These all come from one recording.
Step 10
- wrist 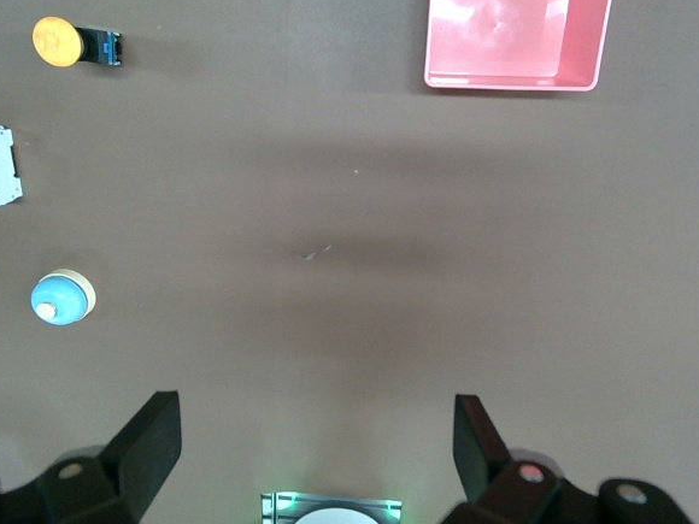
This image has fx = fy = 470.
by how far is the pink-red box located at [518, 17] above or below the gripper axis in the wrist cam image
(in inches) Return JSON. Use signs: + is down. {"down_in": -9.1}
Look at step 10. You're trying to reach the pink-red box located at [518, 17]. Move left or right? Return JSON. {"answer": "right"}
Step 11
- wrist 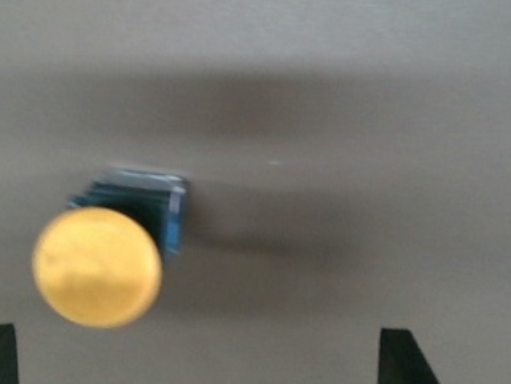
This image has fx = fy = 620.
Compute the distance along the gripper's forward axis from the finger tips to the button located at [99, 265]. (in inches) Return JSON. {"answer_in": 1.0}
